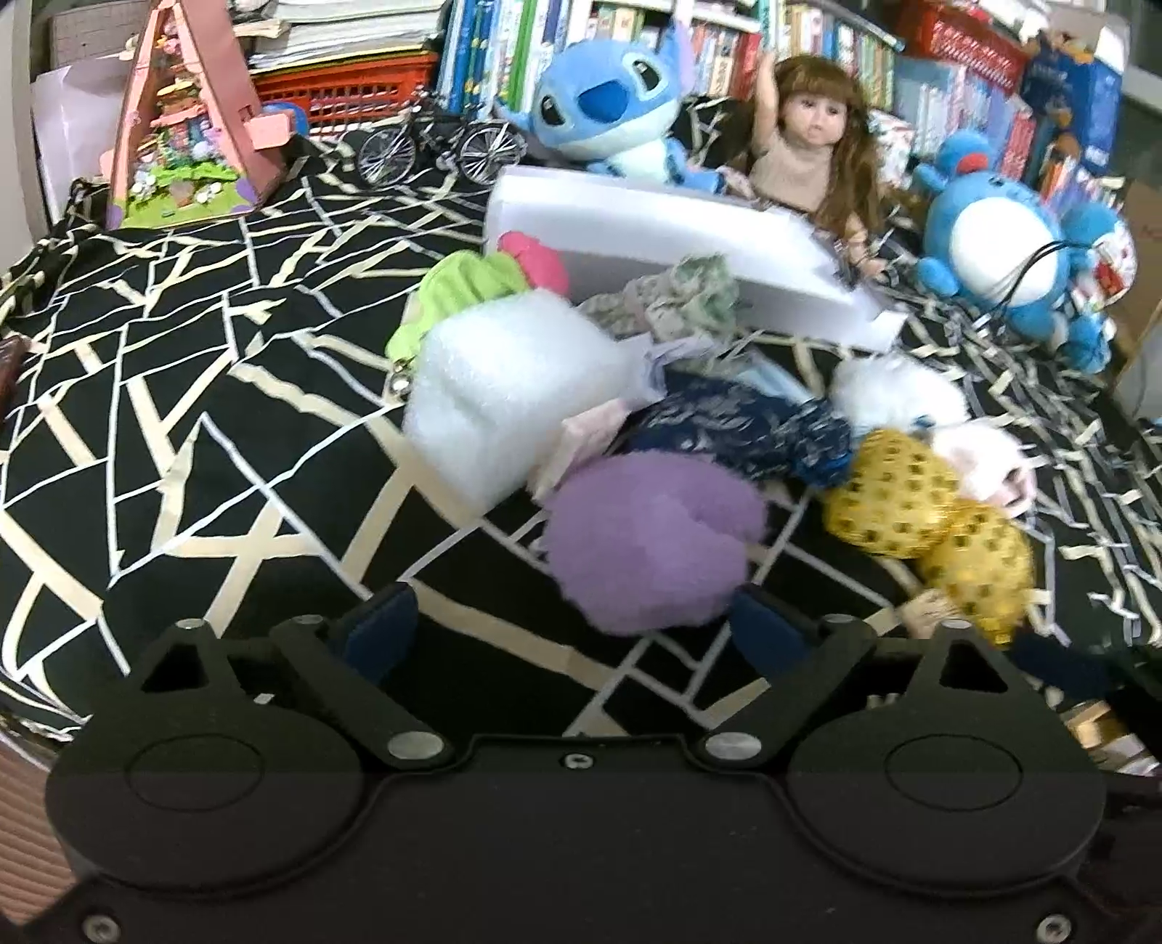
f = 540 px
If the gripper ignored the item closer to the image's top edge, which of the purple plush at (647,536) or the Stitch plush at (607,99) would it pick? The purple plush
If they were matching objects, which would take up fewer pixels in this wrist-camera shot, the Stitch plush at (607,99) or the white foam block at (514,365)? The Stitch plush
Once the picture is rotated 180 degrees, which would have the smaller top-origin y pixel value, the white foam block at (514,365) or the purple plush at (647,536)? The purple plush
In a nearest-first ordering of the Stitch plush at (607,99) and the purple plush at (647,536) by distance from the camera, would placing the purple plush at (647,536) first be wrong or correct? Correct
